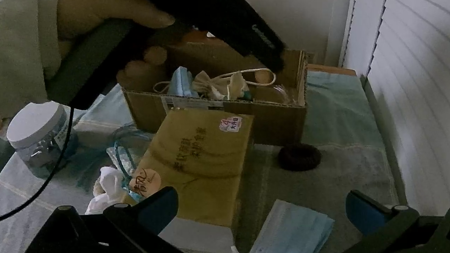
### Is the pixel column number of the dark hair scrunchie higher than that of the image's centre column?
Yes

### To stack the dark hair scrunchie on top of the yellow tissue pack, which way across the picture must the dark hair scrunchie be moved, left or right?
Left

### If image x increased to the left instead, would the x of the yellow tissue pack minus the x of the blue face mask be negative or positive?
Positive

